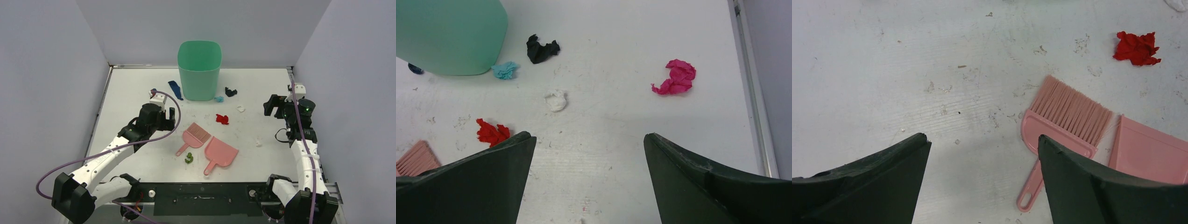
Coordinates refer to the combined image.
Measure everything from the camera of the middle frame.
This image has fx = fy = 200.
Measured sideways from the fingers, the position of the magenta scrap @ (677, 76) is 150 millimetres to the right.
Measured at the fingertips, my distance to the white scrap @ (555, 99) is 233 millimetres.
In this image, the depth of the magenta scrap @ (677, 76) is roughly 351 millimetres.
